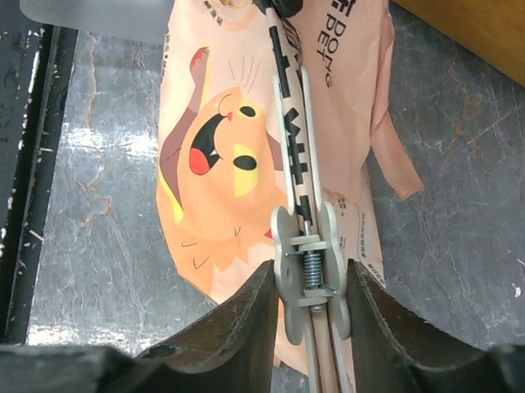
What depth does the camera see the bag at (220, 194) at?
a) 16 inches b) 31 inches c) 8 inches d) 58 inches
c
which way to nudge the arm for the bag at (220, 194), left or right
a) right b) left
b
